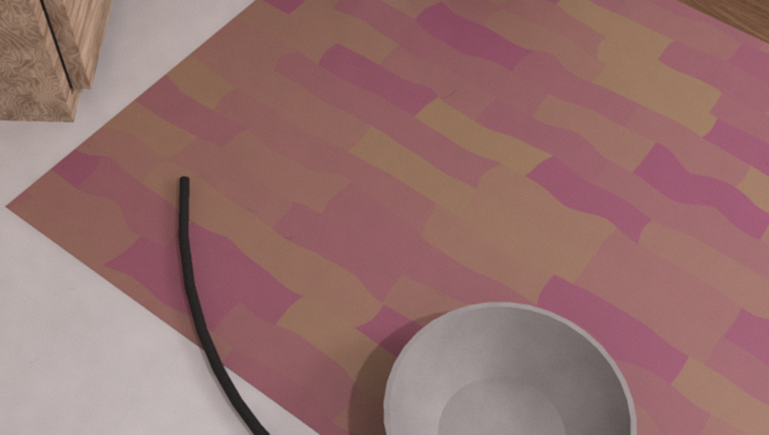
[request] Is the surface at (478, 367) in excess of 230 millimetres from the lens?
[reply] Yes
[request] distance the surface at (49, 376) and the surface at (608, 421)
Report lengths in millimeters.
[reply] 307 millimetres
[request] How far away does the surface at (407, 26) sit from the point where this was shot (millimeters)?
[reply] 711 millimetres
[request] Say which is more distant from the camera: the surface at (422, 412) or the surface at (180, 122).
[reply] The surface at (180, 122)
